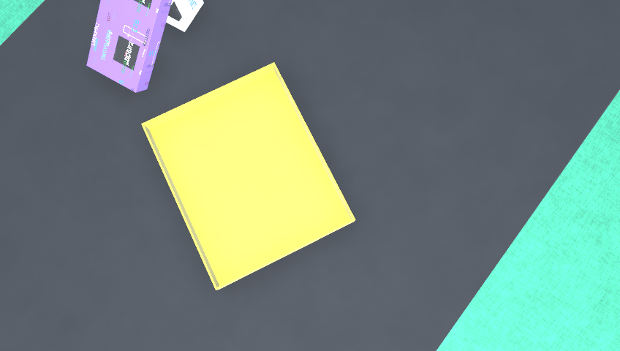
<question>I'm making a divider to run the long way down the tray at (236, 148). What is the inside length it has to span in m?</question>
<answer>0.244 m</answer>
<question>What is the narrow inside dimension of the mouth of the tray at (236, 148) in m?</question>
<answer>0.198 m</answer>
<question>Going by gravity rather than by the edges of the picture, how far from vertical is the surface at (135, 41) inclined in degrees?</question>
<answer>55 degrees</answer>
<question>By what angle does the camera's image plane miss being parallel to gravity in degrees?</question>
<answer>79 degrees</answer>
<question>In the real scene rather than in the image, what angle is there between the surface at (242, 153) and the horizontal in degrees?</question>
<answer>0 degrees</answer>
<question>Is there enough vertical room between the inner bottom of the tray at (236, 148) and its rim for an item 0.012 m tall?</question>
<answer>Yes</answer>
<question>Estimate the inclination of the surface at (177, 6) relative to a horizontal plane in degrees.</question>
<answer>90 degrees</answer>
